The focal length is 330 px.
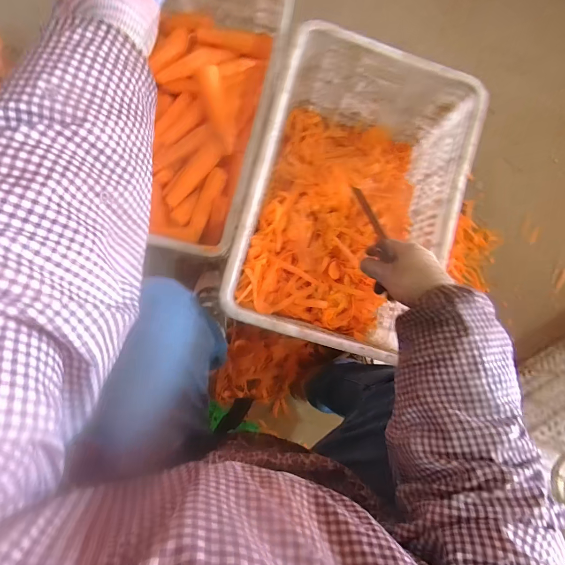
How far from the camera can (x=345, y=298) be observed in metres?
0.697

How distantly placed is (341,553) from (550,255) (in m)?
0.882

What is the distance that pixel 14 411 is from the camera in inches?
6.09

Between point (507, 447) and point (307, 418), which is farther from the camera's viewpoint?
point (307, 418)

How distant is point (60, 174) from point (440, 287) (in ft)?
1.122

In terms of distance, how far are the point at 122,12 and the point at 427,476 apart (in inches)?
18.73

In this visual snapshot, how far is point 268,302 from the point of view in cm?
65.3

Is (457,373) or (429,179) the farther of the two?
(429,179)

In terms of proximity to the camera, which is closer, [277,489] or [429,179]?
[277,489]

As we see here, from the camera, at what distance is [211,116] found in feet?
1.892

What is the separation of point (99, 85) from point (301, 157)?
530mm

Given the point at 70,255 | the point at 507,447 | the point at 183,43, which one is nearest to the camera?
the point at 70,255

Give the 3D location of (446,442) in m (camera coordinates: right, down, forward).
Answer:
(0.146, 0.143, 0.291)

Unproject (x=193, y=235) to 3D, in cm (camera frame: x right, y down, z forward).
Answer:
(-16.8, -8.9, 61.3)

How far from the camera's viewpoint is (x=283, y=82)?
20.49 inches

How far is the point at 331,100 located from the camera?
67.0 cm

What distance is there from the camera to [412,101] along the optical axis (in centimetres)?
61.8

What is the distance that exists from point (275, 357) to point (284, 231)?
28.4 cm

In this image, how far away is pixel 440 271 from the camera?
359 millimetres

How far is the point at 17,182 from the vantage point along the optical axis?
195 mm

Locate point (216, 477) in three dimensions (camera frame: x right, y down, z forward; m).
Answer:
(-0.042, 0.124, 0.208)

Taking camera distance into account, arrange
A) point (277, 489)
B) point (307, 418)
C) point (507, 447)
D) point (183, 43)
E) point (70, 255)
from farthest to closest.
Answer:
point (307, 418), point (183, 43), point (507, 447), point (277, 489), point (70, 255)

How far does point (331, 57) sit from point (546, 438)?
78.9 cm
